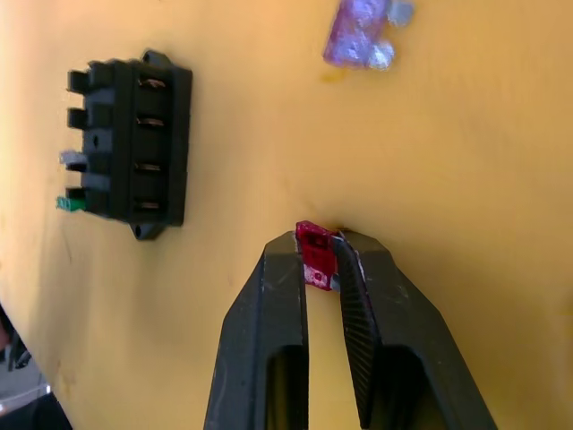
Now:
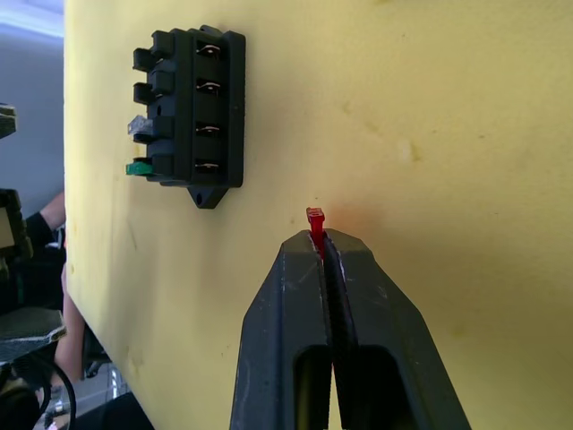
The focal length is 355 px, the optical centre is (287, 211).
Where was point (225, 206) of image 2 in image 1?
[165, 241]
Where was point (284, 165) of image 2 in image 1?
[225, 214]
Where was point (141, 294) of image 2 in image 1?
[74, 310]
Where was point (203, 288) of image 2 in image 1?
[140, 318]
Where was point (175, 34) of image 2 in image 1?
[114, 65]
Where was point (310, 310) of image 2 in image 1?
on the gripper
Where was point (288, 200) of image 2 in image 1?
[228, 251]
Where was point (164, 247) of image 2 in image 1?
[100, 268]
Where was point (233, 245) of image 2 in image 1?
[171, 283]
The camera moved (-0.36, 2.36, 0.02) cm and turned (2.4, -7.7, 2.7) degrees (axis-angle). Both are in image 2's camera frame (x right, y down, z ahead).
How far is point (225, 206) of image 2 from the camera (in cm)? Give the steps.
Match in image 1: (165, 241)
Lens distortion: small
Corrected for the turn = (165, 241) rotated by (-2.4, 7.7, -2.7) degrees = (218, 259)
Disparity in y = 259 - 206 = 53 px
Pixels from centre = 259 - 211 = 48 px
Depth = (focal length * move down - pixels from centre * move ahead) / disparity = (355 * 2.36 - 48 * 0.02) / 53 = (837.8 - 0.96) / 53 = 836.84 / 53 = 15.8 cm
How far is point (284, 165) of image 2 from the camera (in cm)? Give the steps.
Match in image 1: (225, 214)
Lens distortion: small
Corrected for the turn = (225, 214) rotated by (-2.4, 7.7, -2.7) degrees = (274, 231)
Disparity in y = 231 - 165 = 66 px
Pixels from centre = 231 - 211 = 20 px
Depth = (focal length * move down - pixels from centre * move ahead) / disparity = (355 * 2.36 - 20 * 0.02) / 66 = (837.8 - 0.4) / 66 = 837.4 / 66 = 12.7 cm
